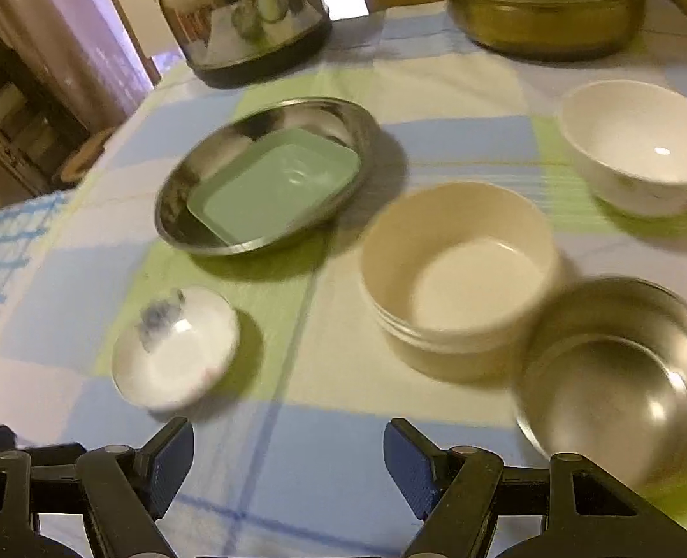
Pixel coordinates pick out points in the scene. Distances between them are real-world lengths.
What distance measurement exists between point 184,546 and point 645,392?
0.905ft

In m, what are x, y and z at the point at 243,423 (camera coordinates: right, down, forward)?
(-0.061, 0.090, 0.281)

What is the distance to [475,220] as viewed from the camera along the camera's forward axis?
305mm

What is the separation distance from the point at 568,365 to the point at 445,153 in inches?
8.66

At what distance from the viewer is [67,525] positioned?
0.241 m

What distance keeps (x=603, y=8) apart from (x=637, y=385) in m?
0.374

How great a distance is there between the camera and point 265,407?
0.935ft

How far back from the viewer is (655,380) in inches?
8.60

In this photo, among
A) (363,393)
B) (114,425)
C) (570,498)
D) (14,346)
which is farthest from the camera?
(14,346)

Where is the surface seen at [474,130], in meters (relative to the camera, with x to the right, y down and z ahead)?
(0.119, -0.133, 0.402)

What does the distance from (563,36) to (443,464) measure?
0.471 meters

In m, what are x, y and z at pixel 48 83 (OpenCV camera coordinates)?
(-1.407, -0.999, 1.869)

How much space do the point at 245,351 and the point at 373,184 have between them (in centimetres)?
17.4

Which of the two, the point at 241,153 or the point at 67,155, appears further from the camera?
the point at 67,155

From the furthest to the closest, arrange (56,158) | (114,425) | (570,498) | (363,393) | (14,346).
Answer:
(56,158) > (14,346) > (114,425) > (363,393) > (570,498)

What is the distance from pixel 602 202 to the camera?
310 millimetres

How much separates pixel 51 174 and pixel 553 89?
229.9 cm

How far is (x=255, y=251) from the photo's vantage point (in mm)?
347

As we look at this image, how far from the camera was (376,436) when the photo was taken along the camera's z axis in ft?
0.830

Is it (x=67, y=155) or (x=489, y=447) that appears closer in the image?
(x=489, y=447)

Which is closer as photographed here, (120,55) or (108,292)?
(108,292)

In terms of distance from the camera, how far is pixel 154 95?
0.700 m

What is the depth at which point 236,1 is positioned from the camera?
1.699 ft
